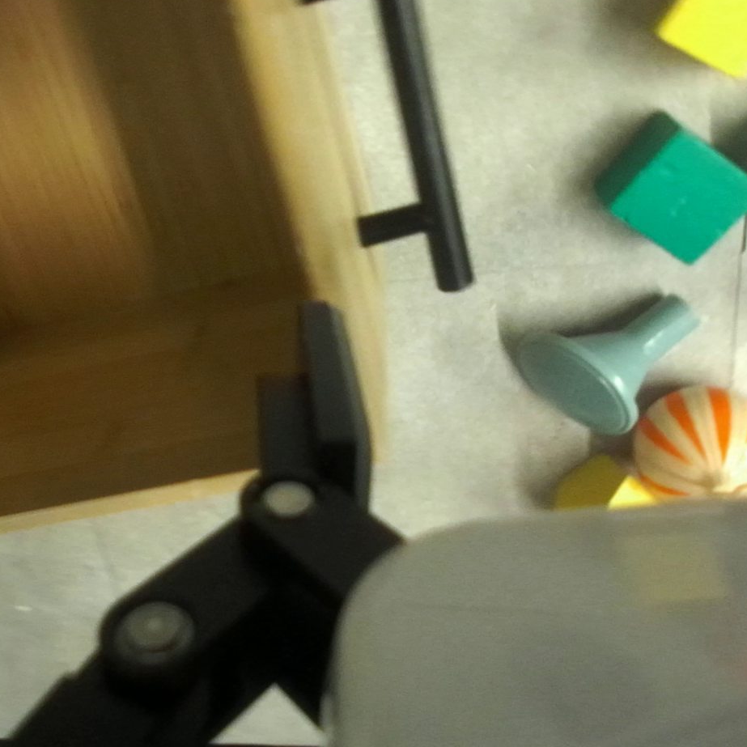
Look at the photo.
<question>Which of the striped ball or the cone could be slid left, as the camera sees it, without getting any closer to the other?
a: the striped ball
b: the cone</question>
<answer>b</answer>
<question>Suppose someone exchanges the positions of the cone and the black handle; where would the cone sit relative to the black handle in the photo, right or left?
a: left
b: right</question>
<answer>a</answer>
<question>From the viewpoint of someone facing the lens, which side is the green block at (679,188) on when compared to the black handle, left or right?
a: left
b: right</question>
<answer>a</answer>
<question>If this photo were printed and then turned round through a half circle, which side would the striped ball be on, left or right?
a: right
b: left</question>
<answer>b</answer>
